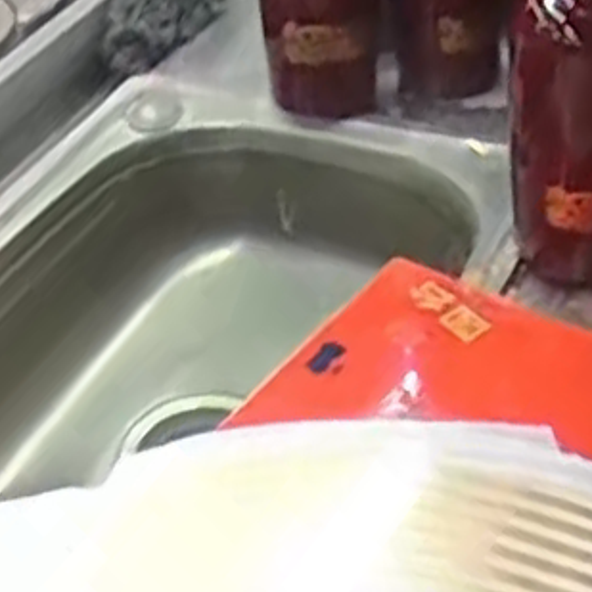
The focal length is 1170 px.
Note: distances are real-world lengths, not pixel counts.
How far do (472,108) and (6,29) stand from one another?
37.0 cm

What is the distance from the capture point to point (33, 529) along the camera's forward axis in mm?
565

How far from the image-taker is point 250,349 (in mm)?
824

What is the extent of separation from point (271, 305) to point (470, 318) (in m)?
0.216

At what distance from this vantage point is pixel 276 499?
0.552 meters

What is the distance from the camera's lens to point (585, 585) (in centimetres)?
50.7

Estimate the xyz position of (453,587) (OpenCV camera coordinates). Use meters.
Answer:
(0.070, 0.130, 0.518)

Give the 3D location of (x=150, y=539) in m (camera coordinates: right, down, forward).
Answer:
(-0.067, 0.112, 0.541)

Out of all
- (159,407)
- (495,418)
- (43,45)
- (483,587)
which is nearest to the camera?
(483,587)

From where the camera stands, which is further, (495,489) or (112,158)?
(112,158)

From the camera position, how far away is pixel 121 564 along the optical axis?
0.533 m

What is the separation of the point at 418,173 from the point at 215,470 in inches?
11.98

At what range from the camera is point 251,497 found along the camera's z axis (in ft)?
1.810

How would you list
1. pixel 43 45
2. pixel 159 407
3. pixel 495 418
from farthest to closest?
pixel 43 45 > pixel 159 407 > pixel 495 418

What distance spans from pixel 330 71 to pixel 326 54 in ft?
0.056

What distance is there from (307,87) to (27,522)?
15.49 inches

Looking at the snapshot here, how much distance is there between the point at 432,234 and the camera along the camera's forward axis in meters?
0.815

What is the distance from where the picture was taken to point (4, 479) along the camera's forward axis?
77.0 centimetres

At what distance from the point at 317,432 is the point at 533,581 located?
13.4 cm

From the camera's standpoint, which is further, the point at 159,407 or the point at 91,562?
the point at 159,407

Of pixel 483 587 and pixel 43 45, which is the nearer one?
pixel 483 587

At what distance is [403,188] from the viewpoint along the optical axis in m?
0.806

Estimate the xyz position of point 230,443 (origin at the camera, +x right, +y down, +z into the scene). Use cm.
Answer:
(-3.2, 7.3, 58.0)
